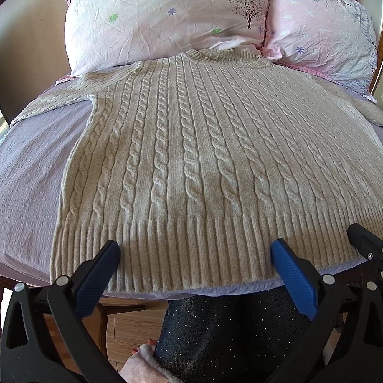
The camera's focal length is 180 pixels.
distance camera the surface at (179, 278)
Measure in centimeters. 10.1 cm
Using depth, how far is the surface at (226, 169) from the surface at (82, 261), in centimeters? 13.1 cm
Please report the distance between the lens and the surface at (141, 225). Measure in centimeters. 11.9 cm
